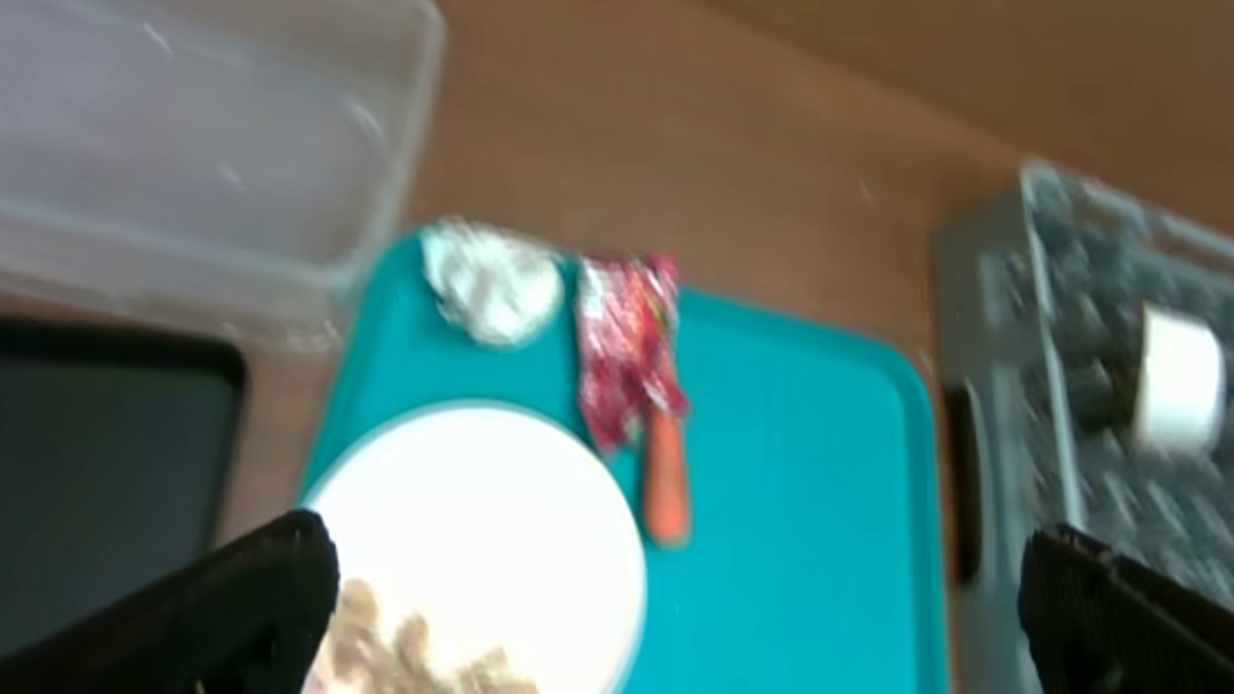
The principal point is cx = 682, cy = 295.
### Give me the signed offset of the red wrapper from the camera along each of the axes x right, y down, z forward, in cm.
(-3.5, 0.5, 46.8)

